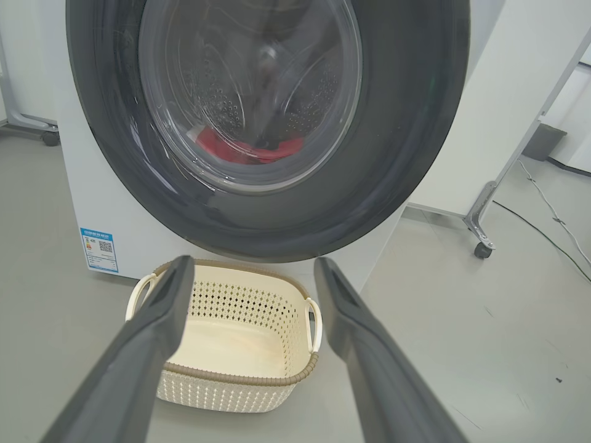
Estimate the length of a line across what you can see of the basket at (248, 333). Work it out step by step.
True size ≈ 24.6 cm
Edges: (226, 411), (267, 271)
Size in pixels = √((267 - 226)² + (411 - 271)²) = 146 px
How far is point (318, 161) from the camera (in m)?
0.443
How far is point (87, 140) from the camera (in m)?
0.485
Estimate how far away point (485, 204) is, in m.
1.148
